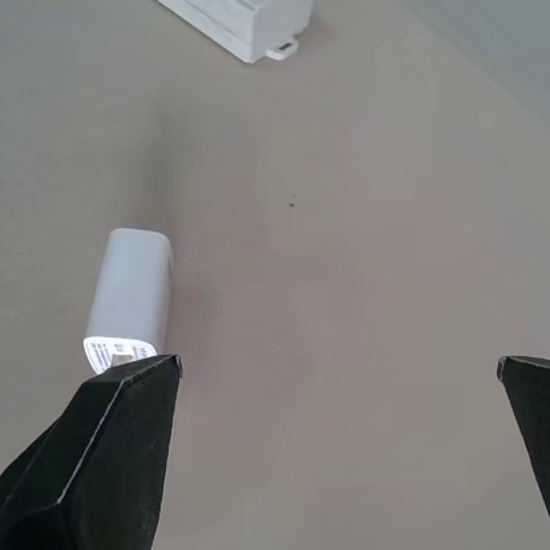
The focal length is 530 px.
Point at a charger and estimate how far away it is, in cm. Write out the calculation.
Pixel: (129, 299)
Opposite edges: (95, 297), (167, 309)
Apparent size = √((167 - 95)² + (309 - 297)²) = 73 px
Physical size ≈ 2.6 cm
Depth = focal length × physical size / apparent size = 530 × 2.6 / 73 = 18.9 cm
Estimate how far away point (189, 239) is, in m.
0.235
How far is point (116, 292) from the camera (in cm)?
18.2
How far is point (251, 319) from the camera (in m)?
0.224
